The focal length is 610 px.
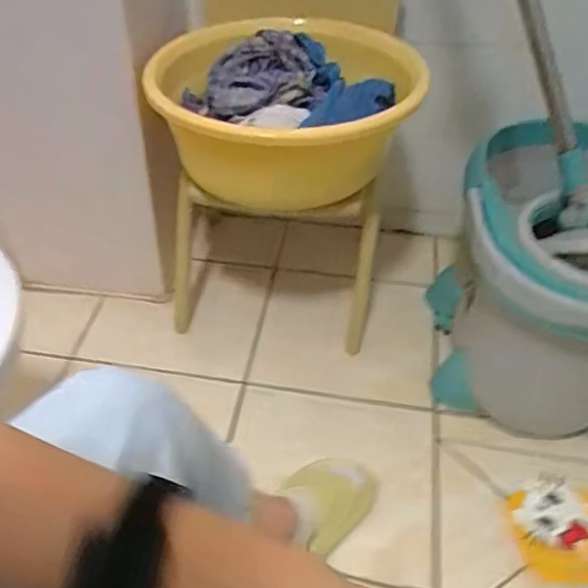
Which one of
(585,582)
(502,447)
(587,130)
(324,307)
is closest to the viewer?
(585,582)

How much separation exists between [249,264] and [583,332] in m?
0.641

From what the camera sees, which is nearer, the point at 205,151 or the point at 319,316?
the point at 205,151

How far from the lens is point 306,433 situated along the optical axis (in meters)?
0.973

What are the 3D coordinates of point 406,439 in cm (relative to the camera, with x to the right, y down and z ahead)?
(17.2, 23.0, 94.8)

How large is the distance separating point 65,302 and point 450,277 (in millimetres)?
721

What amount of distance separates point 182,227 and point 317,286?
310mm

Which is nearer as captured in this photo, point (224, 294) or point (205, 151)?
point (205, 151)

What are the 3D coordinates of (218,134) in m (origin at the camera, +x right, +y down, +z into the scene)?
(-0.096, -0.185, 0.769)

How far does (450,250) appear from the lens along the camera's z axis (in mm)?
1336

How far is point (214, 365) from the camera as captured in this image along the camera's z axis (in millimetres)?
1134

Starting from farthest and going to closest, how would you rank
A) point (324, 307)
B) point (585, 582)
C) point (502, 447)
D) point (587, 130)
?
point (324, 307) > point (587, 130) > point (502, 447) > point (585, 582)

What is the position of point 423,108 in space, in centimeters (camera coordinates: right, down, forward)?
(24.6, -35.1, 132.4)

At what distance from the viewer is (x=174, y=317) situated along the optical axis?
114.1 centimetres

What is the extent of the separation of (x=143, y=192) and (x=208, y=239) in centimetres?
24.3

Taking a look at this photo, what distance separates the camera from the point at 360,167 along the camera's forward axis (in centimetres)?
81.5

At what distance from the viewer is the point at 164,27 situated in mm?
1141

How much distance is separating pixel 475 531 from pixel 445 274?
0.496 meters

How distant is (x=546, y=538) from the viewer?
81.5 cm

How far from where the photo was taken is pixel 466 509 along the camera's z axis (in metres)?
0.849

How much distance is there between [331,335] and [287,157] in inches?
16.73

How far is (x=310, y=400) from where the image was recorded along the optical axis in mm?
973

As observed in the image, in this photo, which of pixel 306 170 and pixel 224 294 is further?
pixel 224 294
